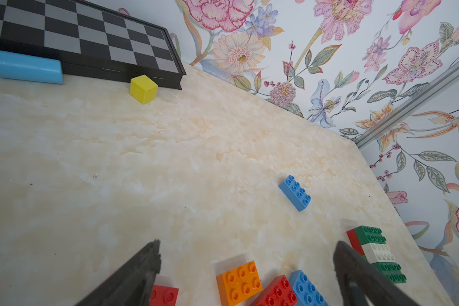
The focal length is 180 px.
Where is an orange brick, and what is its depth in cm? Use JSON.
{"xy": [240, 285], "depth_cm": 21.0}
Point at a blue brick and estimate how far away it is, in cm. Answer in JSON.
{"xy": [289, 186], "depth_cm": 35.5}
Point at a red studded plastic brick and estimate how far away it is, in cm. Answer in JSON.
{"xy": [275, 302], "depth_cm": 21.9}
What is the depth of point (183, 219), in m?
0.239
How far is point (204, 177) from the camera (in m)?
0.293
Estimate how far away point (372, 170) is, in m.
0.759
